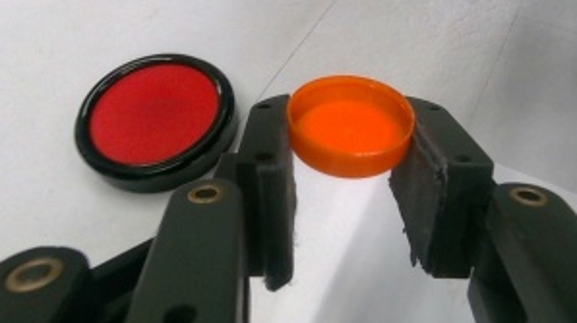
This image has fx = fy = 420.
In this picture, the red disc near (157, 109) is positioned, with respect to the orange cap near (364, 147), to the left.
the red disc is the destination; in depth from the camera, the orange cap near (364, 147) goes farther
